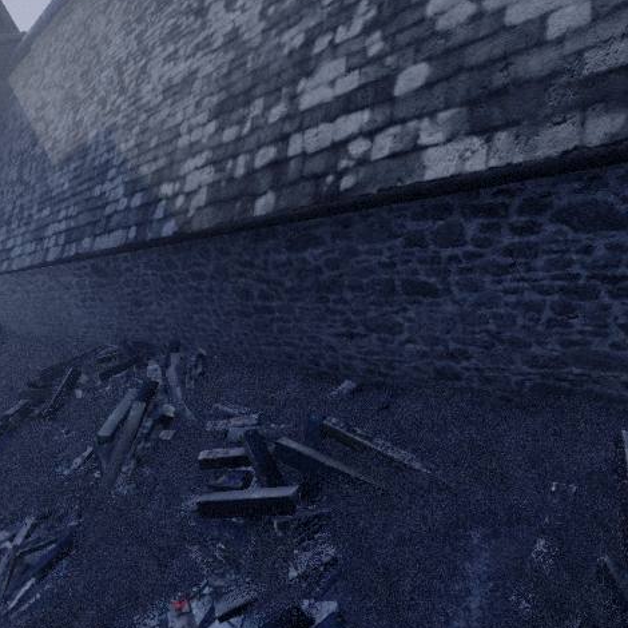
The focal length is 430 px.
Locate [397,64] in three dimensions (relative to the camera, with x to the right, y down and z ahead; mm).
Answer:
(782, -2368, 4357)

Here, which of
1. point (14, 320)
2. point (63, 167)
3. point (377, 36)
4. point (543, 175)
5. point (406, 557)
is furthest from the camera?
point (14, 320)

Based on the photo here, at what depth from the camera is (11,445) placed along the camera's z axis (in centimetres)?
777

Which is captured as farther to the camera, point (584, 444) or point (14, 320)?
point (14, 320)

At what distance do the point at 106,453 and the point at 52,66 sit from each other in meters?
11.9

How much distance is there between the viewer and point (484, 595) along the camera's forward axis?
342 cm

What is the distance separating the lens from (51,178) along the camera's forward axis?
10.6 metres

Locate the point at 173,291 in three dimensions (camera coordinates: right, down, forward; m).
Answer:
(-2.57, -0.37, 7.64)

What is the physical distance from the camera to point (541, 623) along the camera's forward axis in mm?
2960

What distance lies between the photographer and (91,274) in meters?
9.13

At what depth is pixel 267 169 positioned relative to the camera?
526 centimetres

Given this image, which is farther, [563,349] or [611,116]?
[563,349]

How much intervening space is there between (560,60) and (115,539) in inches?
250

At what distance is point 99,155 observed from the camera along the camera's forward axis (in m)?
8.81

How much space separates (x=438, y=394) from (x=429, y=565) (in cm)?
199

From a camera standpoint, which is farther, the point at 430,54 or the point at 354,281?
the point at 354,281

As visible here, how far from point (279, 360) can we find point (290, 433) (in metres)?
1.76

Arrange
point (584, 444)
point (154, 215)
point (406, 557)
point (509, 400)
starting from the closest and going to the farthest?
point (406, 557) < point (584, 444) < point (509, 400) < point (154, 215)

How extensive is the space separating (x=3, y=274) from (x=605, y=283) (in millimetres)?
14316

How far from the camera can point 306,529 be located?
4.28 m

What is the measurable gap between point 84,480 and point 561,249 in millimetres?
6851

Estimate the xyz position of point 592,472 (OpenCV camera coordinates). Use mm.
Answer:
(2514, 1454, 3953)

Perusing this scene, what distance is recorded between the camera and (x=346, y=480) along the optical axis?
4.47 m
